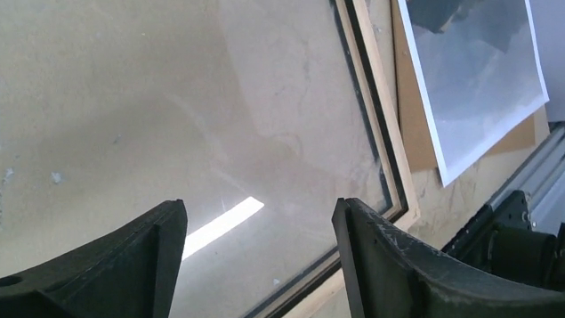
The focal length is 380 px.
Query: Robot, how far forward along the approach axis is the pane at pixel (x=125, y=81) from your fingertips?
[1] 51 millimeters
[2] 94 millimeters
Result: [2]
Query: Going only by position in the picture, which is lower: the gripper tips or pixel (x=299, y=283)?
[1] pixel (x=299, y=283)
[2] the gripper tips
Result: [1]
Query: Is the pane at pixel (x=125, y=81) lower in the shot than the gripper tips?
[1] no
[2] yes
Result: [1]
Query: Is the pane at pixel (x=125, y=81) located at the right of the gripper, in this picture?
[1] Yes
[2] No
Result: [2]
